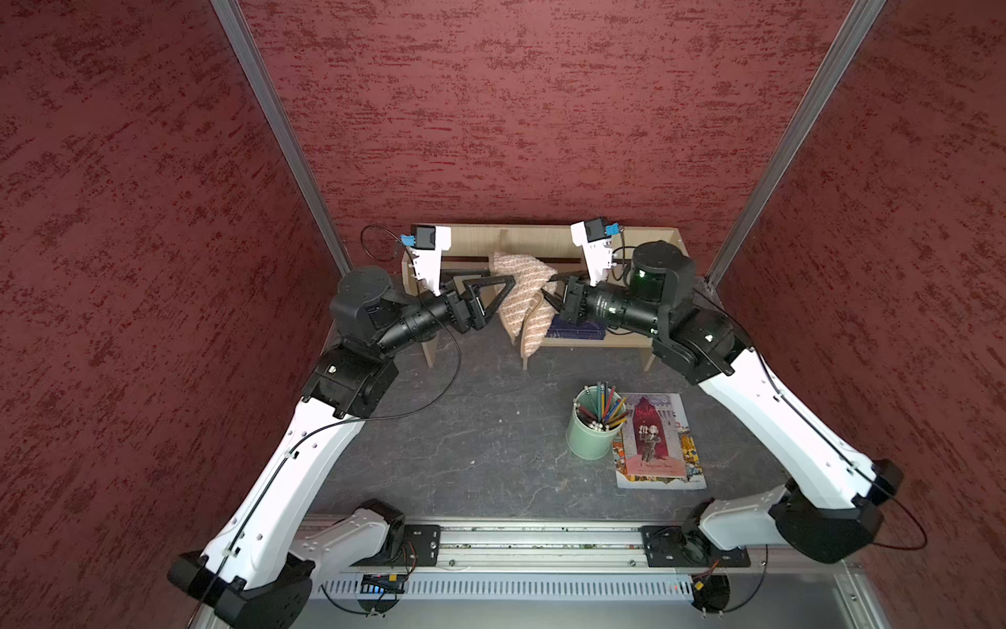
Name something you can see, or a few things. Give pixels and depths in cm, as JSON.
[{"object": "bundle of coloured pencils", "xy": [603, 413], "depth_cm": 82.5}, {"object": "mint green pencil cup", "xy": [597, 413], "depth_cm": 82.9}]
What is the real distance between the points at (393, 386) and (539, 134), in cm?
72.5
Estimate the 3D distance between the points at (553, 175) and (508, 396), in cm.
58.2
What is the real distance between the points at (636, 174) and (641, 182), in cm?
3.0
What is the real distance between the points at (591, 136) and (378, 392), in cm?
77.2
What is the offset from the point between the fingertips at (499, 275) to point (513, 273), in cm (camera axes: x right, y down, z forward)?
2.0, -0.5, 1.2
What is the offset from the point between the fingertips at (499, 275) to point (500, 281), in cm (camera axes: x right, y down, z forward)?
0.3, 1.2, -4.7
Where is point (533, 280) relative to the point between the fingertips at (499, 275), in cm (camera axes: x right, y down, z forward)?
5.0, 0.7, -0.8
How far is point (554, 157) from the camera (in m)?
0.95
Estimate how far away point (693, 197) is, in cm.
104.4
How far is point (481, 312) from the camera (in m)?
0.50
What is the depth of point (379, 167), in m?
0.97
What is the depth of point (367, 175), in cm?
100.0
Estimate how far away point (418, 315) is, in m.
0.49
